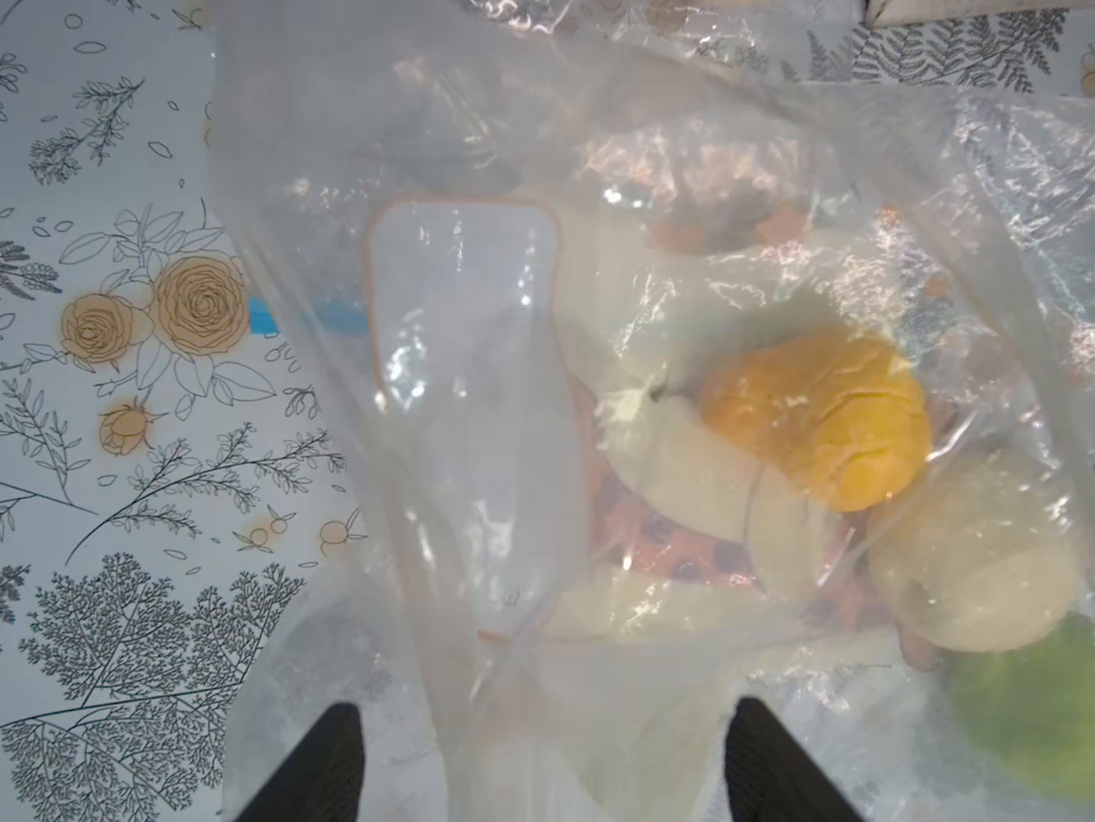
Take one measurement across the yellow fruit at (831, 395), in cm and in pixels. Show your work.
Real span ≈ 6.3 cm
Opposite edges: (783, 470), (871, 335)
Span in pixels = √((871 - 783)² + (470 - 335)²) = 161 px
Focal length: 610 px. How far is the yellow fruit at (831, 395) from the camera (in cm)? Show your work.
Distance = focal length · real span / span in pixels = 610 · 6.3 / 161 = 23.9 cm
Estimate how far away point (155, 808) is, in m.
0.25
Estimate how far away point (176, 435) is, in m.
0.25
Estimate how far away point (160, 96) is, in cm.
24.9
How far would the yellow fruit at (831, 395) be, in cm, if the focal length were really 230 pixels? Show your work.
Distance = focal length · real span / span in pixels = 230 · 6.3 / 161 = 9.0 cm
